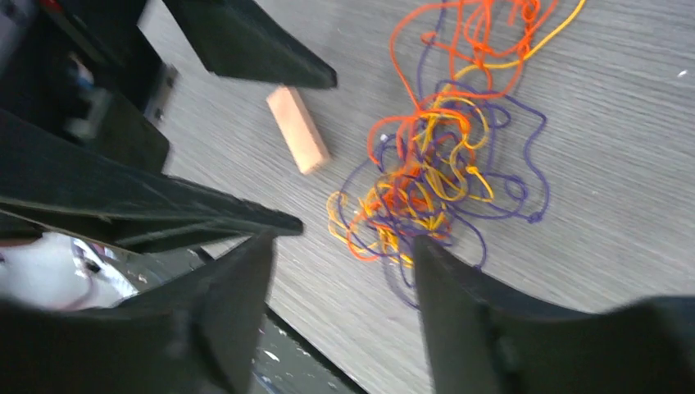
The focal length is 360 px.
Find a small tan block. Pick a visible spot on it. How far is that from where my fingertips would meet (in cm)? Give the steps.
Where the fingertips would meet: pixel (342, 238), depth: about 14.9 cm
Small tan block: pixel (295, 122), depth: about 29.1 cm
Ahead = object depth - fingertip depth = 29.1 - 14.9 = 14.2 cm
Right of the fingertips: about -4.1 cm
Down from the fingertips: about -7.9 cm
Total distance = sqrt(ahead^2 + right^2 + down^2) = sqrt(14.2^2 + (-4.1)^2 + (-7.9)^2) = 16.8 cm
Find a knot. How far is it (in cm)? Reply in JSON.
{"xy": [537, 217], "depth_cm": 22.1}
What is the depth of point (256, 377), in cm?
34.6
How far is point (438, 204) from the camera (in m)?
0.242
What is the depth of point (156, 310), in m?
0.063
